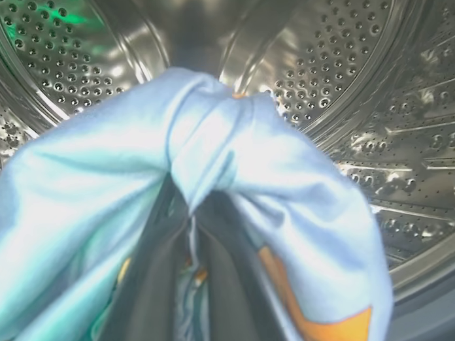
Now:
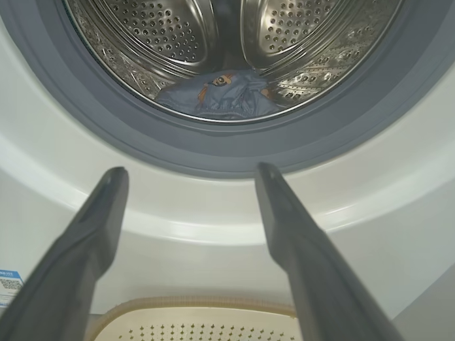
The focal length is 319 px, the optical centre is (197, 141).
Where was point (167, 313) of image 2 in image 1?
out of view
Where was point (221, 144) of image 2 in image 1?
out of view
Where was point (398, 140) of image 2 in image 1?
out of view
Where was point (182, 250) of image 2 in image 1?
out of view
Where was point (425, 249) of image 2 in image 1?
out of view
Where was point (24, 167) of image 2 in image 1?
out of view
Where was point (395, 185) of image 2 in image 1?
out of view
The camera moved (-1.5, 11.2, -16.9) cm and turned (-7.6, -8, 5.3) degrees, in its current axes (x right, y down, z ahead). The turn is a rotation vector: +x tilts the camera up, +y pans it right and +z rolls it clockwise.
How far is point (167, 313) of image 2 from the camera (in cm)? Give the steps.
Match in image 1: out of view, so can't triangulate
Depth by eye: about 36.8 cm
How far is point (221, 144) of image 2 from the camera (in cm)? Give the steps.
Match in image 1: out of view, so can't triangulate
Depth by eye: about 29.8 cm
